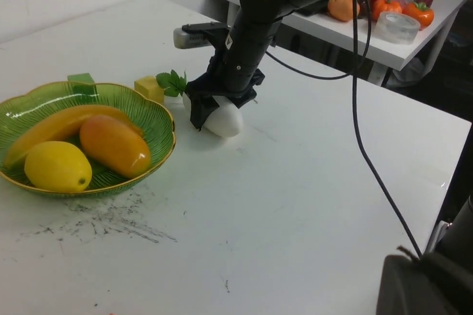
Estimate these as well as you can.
Q1. Suppose the planner mirrors the frame horizontally. Which side, left or right, holds the mango @ column 114, row 145?
A1. right

Q2. Where would you grab the mango @ column 114, row 145, its left or right side, to pull it in toward the middle of the image?
A2. right

Q3. If the camera swivels sideways, in which direction, left or right, is the banana @ column 58, row 127 lost before it is ever centred?
A3. right

